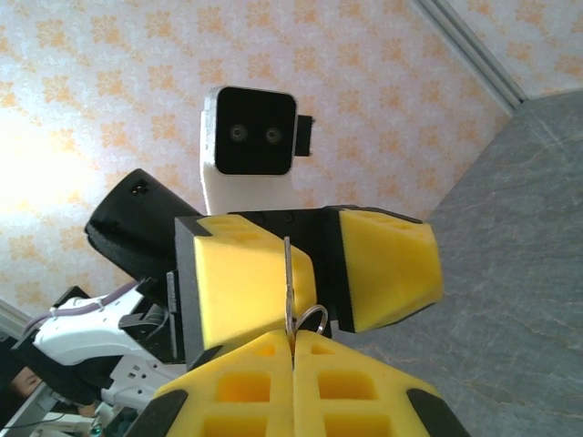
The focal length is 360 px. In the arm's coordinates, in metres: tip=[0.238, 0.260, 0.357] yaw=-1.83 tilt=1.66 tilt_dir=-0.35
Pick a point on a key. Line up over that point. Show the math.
Key: pixel (287, 278)
Going straight down, the gripper lands: below the picture
Offset right in the picture ≈ 0.011 m
Offset up in the picture ≈ 0.007 m
Picture right, in the arm's axes = (cos(yaw), sin(yaw)) = (cos(-1.83), sin(-1.83)) = (-0.256, -0.967)
Picture up, in the arm's axes = (-sin(yaw), cos(yaw)) = (0.967, -0.256)
Move = offset right × picture right + offset up × picture up = 0.011 × (-0.256, -0.967) + 0.007 × (0.967, -0.256) = (0.004, -0.012) m
New position = tip + move = (0.238, 0.260) + (0.004, -0.012) = (0.242, 0.248) m
Length of the move = √(0.004² + (-0.012)²) = 0.013 m
Lined up before moving (within 0.02 m)? 0.013 < 0.02, so yes
